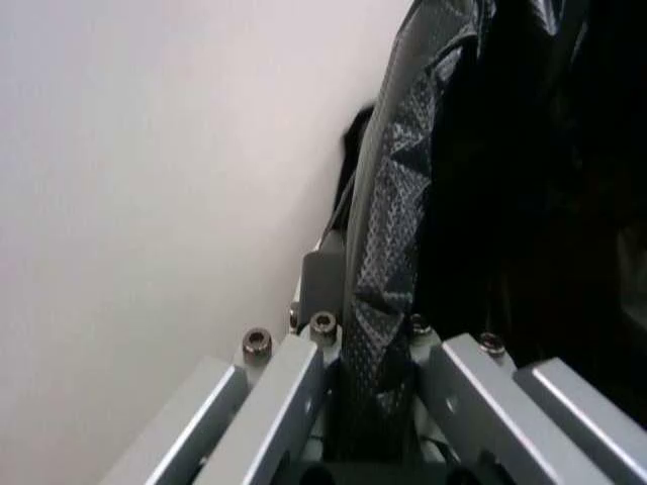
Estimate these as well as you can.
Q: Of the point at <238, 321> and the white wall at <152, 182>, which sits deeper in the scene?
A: point at <238, 321>
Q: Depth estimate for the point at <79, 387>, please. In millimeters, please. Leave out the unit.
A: 324
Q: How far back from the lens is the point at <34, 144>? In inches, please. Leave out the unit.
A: 10.3
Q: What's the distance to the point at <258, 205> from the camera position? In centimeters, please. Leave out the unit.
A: 33.6
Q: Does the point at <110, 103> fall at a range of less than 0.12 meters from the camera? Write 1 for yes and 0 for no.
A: 0
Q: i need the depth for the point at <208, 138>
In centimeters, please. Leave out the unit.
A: 30.3
